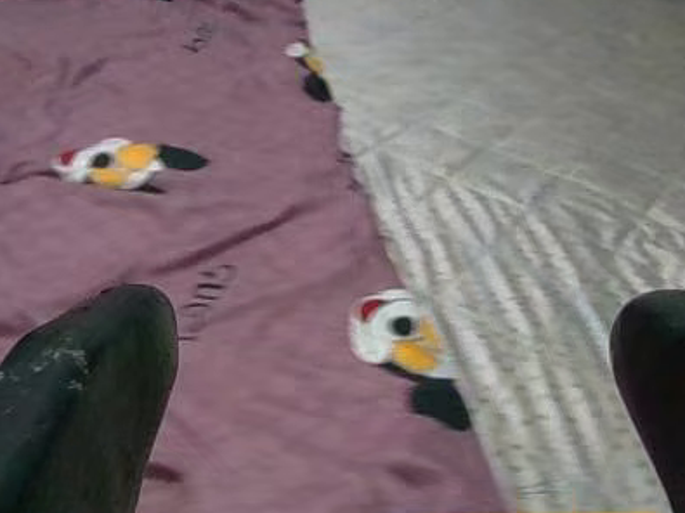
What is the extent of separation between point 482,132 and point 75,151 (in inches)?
17.84

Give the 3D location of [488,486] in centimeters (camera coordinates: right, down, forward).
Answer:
(9.0, 14.2, 43.0)

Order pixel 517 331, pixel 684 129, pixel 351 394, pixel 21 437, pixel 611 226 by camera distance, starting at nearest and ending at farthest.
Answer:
pixel 21 437 → pixel 351 394 → pixel 517 331 → pixel 611 226 → pixel 684 129

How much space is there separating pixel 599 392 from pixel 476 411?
103 mm

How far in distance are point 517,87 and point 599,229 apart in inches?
12.50

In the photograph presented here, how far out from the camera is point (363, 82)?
0.901 m

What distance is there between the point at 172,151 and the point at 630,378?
0.621m

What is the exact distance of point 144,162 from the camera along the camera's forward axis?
2.141 feet

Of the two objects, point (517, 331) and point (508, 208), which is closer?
point (517, 331)

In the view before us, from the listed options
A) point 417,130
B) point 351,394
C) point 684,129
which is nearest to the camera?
point 351,394

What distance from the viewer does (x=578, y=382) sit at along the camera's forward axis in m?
0.534

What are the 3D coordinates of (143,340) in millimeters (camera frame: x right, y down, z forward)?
(-25, 11, 89)

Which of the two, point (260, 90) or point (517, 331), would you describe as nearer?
point (517, 331)

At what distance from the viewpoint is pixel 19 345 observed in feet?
0.245

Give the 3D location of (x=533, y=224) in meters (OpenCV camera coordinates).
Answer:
(0.189, -0.031, 0.698)

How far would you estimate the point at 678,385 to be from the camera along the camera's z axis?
8.4 centimetres

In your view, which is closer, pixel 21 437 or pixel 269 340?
pixel 21 437

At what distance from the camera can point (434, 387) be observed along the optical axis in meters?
0.487

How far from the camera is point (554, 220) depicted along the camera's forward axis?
0.708 meters

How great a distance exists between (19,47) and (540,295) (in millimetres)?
620

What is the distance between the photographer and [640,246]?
69.1 cm

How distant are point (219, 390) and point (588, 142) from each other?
59.5 centimetres

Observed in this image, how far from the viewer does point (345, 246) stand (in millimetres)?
584
